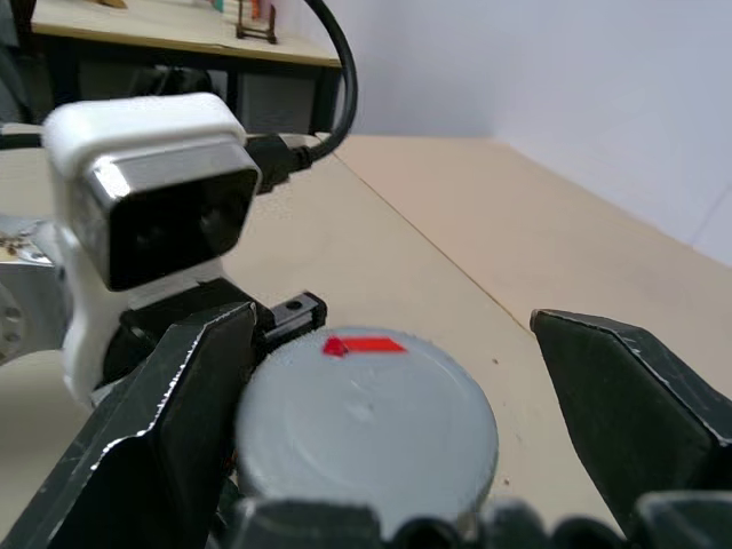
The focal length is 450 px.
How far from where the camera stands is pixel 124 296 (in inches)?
5.38

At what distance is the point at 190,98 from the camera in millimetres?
119

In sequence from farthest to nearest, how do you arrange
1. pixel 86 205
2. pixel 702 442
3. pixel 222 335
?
pixel 86 205, pixel 222 335, pixel 702 442

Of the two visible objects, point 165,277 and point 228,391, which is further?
point 165,277

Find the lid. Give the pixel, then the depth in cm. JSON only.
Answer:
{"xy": [367, 413], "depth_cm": 7.8}

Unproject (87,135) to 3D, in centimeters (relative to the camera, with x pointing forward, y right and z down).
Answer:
(10.2, -6.2, -3.2)

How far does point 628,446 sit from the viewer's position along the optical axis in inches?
2.77

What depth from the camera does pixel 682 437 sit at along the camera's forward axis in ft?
0.198

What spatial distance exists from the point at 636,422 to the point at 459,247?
0.406 metres

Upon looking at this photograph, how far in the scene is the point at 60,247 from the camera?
12.4 cm

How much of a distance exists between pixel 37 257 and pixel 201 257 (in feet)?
0.268

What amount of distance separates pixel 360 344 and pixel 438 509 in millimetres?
34

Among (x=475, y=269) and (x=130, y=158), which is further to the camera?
(x=475, y=269)

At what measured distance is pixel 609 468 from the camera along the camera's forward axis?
75mm

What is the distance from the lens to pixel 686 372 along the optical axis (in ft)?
0.217

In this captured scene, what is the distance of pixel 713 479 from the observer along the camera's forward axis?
5.8cm

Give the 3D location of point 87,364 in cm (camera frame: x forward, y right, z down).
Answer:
(13.9, -8.5, 2.8)

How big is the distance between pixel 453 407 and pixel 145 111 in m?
0.099
